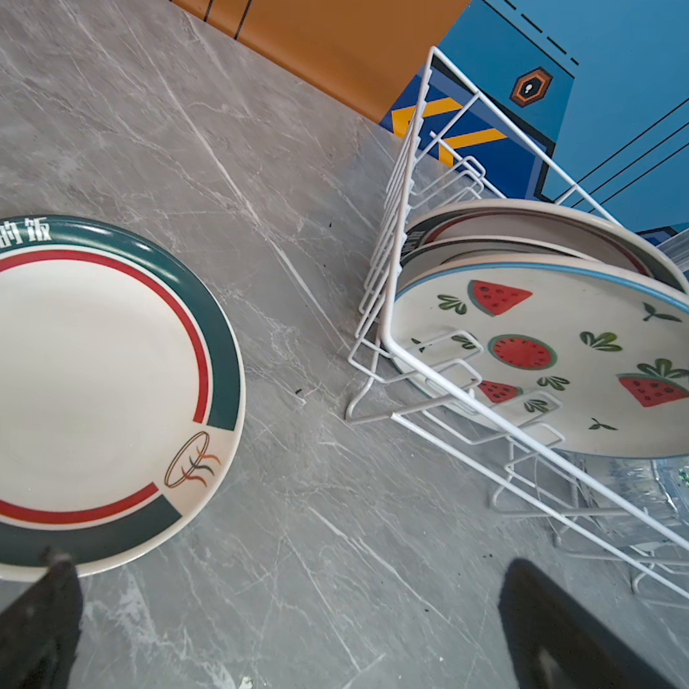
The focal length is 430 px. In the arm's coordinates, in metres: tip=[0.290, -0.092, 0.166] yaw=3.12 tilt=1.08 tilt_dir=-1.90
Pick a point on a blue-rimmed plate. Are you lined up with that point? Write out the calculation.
Blue-rimmed plate: at (42, 389)
Going straight down, the gripper lands at: (131, 604)
Gap right in the image ≈ -0.063 m
Gap up in the image ≈ 0.090 m
Image right, in the arm's axes = (cos(yaw), sin(yaw)) = (cos(3.12), sin(3.12)) = (-1.000, 0.022)
Image up, in the arm's axes = (-sin(yaw), cos(yaw)) = (-0.022, -1.000)
Move = gap right · image right + gap up · image up = -0.063 · (-1.000, 0.022) + 0.090 · (-0.022, -1.000) = (0.061, -0.091) m
Target = tip + move = (0.290, -0.092) + (0.061, -0.091) = (0.351, -0.183) m
Length of the move = √(0.061² + (-0.091)²) = 0.110 m
Lined up (within 0.02 m)? 0.110 ≥ 0.02, so no
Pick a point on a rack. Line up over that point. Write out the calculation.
Rack: at (505, 462)
Going straight down, the gripper lands at: (131, 604)
Gap right in the image ≈ 0.304 m
Gap up in the image ≈ 0.103 m
Image right, in the arm's axes = (cos(yaw), sin(yaw)) = (cos(3.12), sin(3.12)) = (-1.000, 0.022)
Image up, in the arm's axes = (-sin(yaw), cos(yaw)) = (-0.022, -1.000)
Move = gap right · image right + gap up · image up = 0.304 · (-1.000, 0.022) + 0.103 · (-0.022, -1.000) = (-0.306, -0.096) m
Target = tip + move = (0.290, -0.092) + (-0.306, -0.096) = (-0.016, -0.188) m
Length of the move = √((-0.306)² + (-0.096)²) = 0.321 m
Lined up before moving (within 0.02 m)? 0.321 ≥ 0.02, so no
